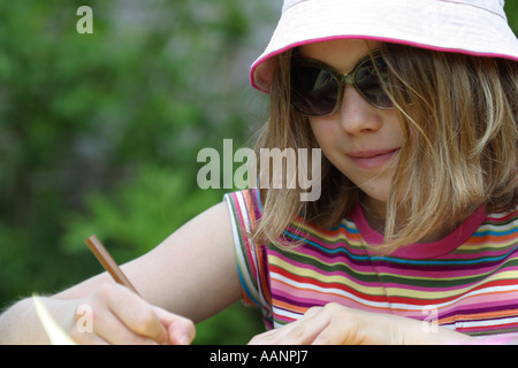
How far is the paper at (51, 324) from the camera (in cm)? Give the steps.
Edges: (32, 295), (71, 345)
Actual size ≈ 4.4 cm
Apparent size = √((71 - 32)² + (345 - 295)²) = 63 px
Focal length ≈ 1690 px
Distance from the camera = focal length × actual size / apparent size = 1690 × 4.4 / 63 = 118.0 cm
